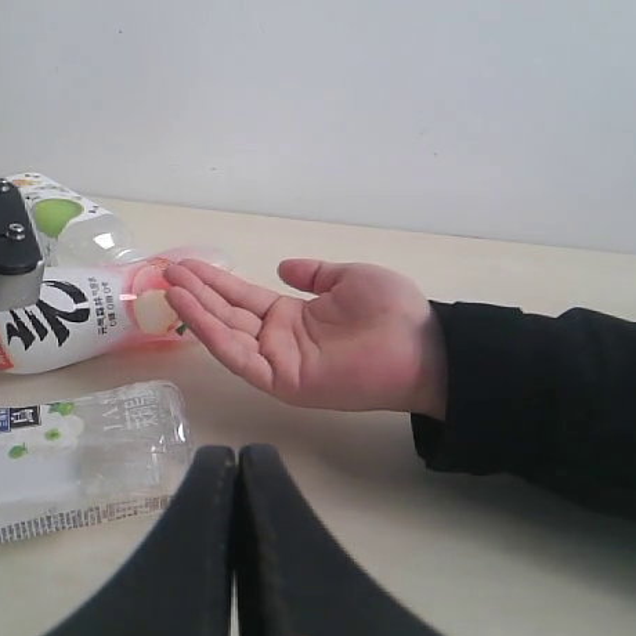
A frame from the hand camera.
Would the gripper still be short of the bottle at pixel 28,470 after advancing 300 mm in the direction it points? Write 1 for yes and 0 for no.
0
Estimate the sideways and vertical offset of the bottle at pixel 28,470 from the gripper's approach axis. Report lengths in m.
0.09 to the left, 0.11 down
